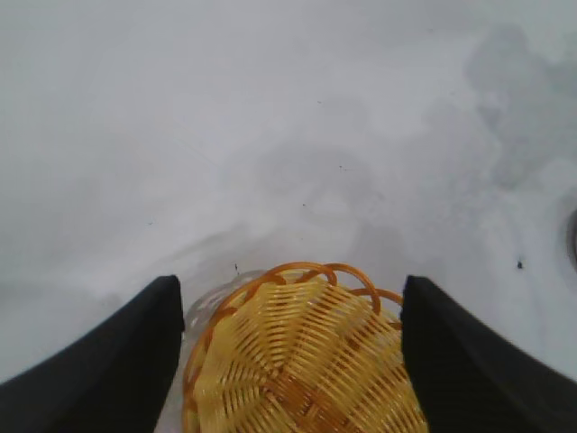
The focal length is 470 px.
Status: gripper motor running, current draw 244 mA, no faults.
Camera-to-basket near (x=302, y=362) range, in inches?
9.0

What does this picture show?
A yellowish-brown woven basket sits on a pale, speckled surface between two dark, blurry gripper fingers, with part of a dark rounded object at the right edge.

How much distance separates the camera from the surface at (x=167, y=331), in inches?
4.3

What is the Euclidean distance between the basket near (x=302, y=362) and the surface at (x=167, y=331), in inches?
5.3

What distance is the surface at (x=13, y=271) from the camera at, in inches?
8.9

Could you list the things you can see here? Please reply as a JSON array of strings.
["woven basket", "pale surface with small dark specks", "two dark gripper fingers", "dark rounded object at the right edge"]

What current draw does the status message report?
244 mA

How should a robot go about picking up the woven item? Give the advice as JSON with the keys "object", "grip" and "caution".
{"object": "woven basket", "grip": "pinch the rim with one finger inside and one outside", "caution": "close gently so the woven strands don't bend or snap"}

